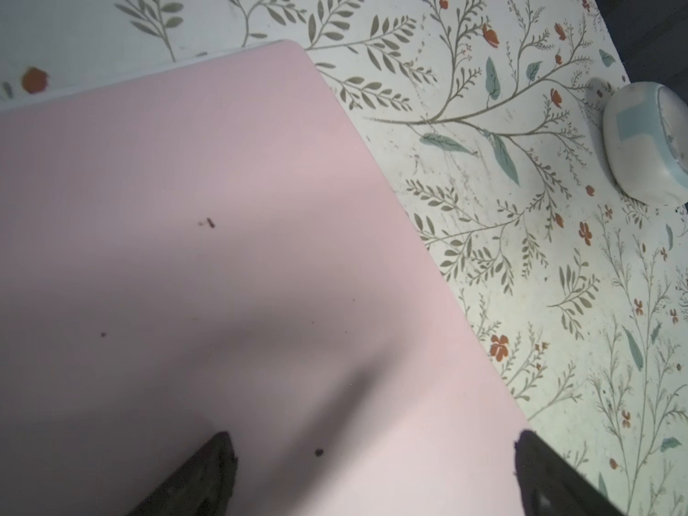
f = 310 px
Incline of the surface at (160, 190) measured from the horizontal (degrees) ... 3
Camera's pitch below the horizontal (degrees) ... 63
